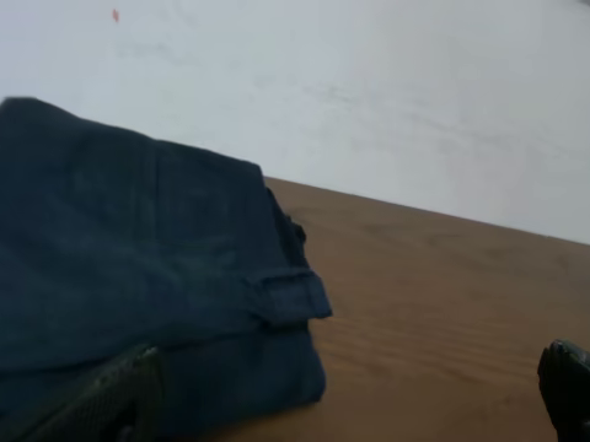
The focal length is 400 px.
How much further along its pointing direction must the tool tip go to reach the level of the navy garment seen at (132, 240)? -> Looks like 16 centimeters.
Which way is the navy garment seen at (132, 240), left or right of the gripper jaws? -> Looks like left.
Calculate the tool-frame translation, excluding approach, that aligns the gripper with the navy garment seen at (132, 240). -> It's 15 centimeters to the left and 5 centimeters down.
